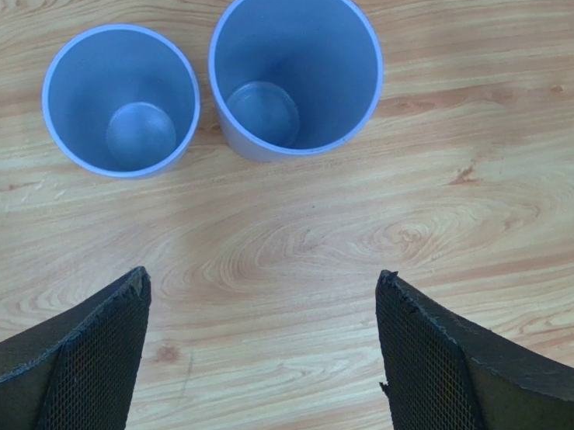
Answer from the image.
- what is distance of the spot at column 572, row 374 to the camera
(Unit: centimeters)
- Approximately 7.9 centimeters
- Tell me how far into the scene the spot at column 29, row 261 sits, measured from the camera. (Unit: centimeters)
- Approximately 33.9 centimeters
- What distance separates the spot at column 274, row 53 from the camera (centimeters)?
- Approximately 32.7 centimeters
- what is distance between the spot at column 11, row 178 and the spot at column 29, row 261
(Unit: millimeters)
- Approximately 58 millimeters
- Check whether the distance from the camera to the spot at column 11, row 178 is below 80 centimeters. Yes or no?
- Yes
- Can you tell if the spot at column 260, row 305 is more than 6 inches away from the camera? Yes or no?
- Yes
